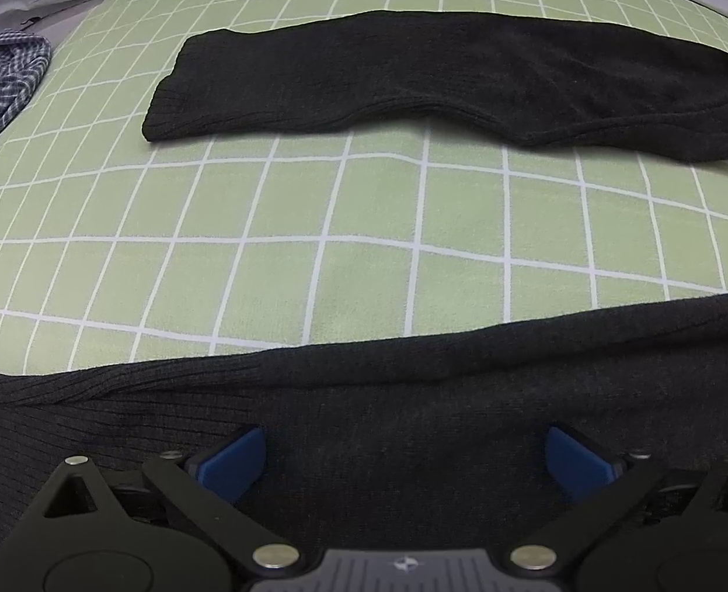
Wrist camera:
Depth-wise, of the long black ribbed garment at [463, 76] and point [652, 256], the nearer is point [652, 256].
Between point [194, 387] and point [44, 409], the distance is 9.1 cm.
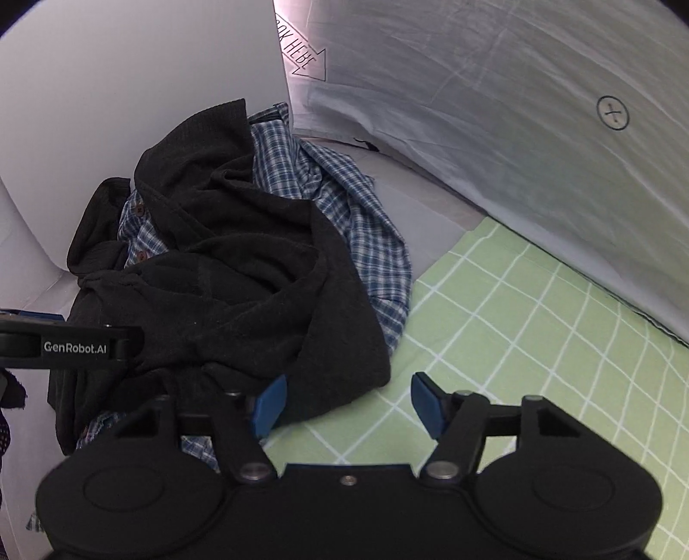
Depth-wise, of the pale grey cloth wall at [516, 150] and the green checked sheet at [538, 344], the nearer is the green checked sheet.
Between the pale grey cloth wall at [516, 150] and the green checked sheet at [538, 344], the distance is 18.1 cm.
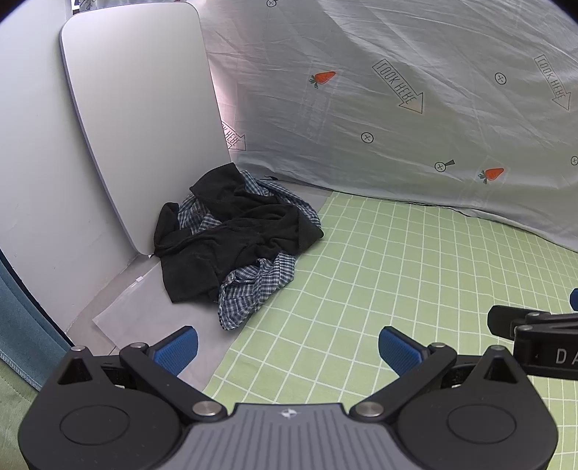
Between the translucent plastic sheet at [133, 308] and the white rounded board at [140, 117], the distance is 38.9 cm.
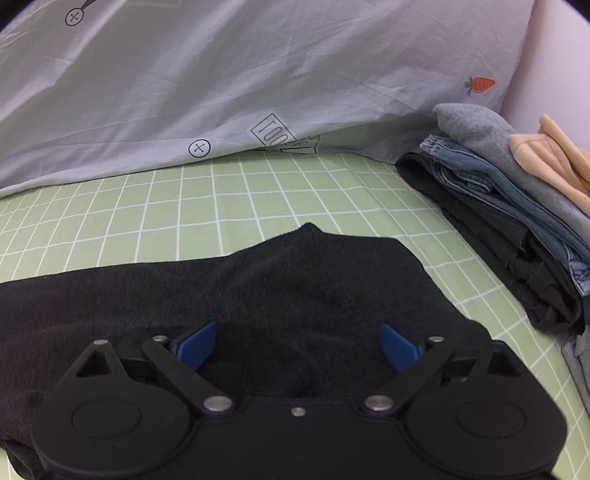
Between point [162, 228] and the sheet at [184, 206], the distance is 3.9 cm.
